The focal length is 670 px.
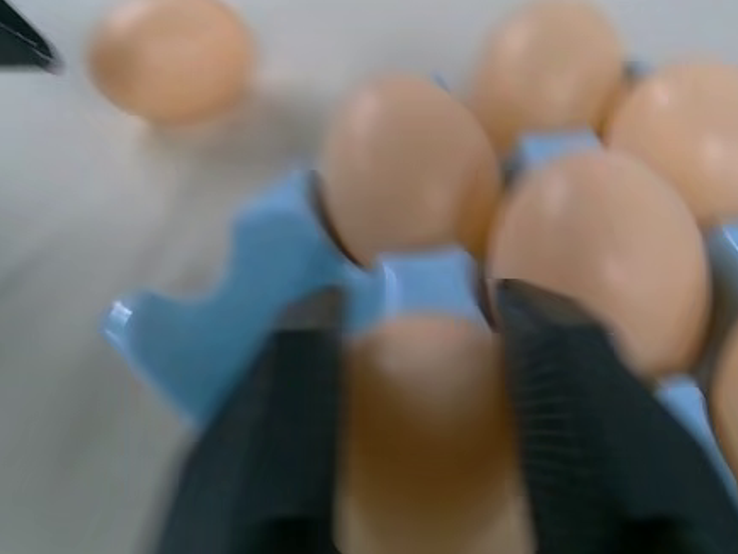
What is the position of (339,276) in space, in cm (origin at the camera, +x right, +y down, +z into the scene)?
(-0.6, 0.0, 13.2)

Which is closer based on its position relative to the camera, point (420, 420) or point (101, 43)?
point (420, 420)

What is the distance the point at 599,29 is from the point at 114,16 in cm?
13.5

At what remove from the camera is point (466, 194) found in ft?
0.42

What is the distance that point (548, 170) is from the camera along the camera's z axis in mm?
117

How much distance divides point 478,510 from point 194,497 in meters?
0.04

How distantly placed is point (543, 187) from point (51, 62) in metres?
0.14

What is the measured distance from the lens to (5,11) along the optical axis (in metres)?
0.17

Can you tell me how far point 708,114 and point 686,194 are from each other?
1.7 centimetres

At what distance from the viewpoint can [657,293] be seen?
106mm

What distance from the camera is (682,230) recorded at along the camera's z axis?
0.11 m

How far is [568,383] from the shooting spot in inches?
2.82

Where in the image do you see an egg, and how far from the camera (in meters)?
[425, 463], 0.086 meters

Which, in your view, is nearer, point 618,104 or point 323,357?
point 323,357

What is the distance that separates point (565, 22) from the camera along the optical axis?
157 millimetres

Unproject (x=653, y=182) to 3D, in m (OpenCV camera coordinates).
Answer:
(0.050, -0.016, 0.115)

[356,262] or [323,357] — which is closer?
[323,357]

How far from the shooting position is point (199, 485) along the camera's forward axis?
6.7 centimetres
